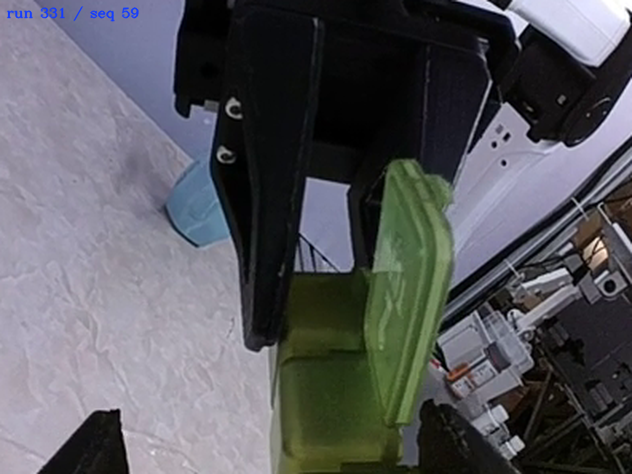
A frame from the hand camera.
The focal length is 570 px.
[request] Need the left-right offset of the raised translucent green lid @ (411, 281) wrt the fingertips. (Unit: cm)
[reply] right by 2.1 cm
